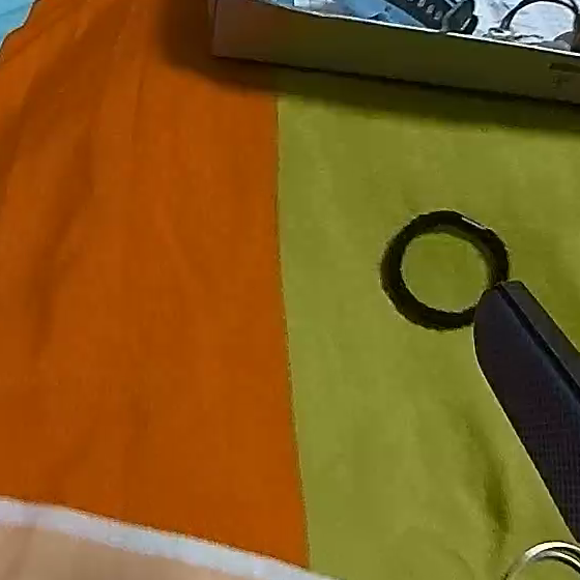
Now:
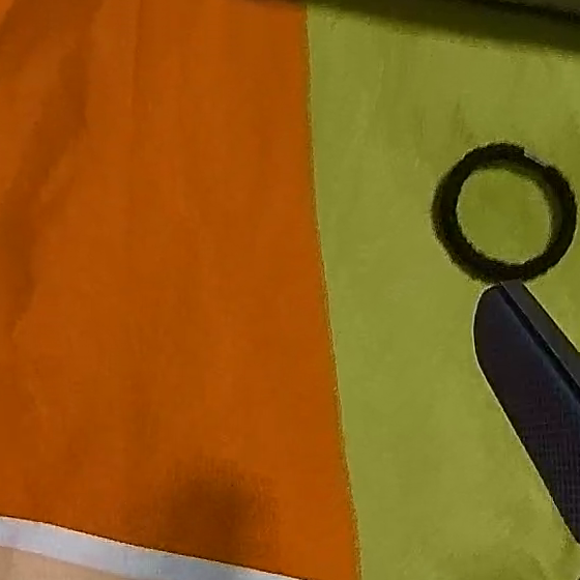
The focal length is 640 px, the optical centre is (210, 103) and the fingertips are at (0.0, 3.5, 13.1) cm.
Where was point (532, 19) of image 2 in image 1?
[477, 100]
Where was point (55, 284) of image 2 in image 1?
[69, 322]
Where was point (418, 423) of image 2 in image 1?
[365, 437]
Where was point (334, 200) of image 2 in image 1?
[297, 258]
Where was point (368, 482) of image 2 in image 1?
[320, 482]
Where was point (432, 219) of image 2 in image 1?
[380, 274]
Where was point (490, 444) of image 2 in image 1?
[429, 458]
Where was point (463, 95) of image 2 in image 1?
[411, 170]
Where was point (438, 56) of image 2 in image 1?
[390, 137]
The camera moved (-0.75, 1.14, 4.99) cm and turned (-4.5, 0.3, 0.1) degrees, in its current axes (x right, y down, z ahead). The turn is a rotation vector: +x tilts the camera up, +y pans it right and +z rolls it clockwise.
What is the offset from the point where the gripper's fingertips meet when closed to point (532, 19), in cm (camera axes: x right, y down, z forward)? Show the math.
Same point in image 1: (477, 100)
Lens distortion: too large to triangulate
Depth by eye ≈ 25.9 cm
Right of the camera ≈ 14.4 cm
Down from the camera ≈ -3.8 cm
Offset = (right, down, depth) - fingertips = (14.4, -3.8, 25.9) - (0.0, 3.5, 13.1) = (14.4, -7.3, 12.8) cm
If I closed now, would that point be between the fingertips? no
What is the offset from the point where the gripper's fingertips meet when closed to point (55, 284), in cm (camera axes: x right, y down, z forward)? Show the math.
Same point in image 1: (69, 322)
Lens distortion: too large to triangulate
Depth by eye ≈ 18.0 cm
Right of the camera ≈ -4.6 cm
Down from the camera ≈ 5.3 cm
Offset = (right, down, depth) - fingertips = (-4.6, 5.3, 18.0) - (0.0, 3.5, 13.1) = (-4.6, 1.8, 4.9) cm
If I closed now, would that point be between the fingertips? no
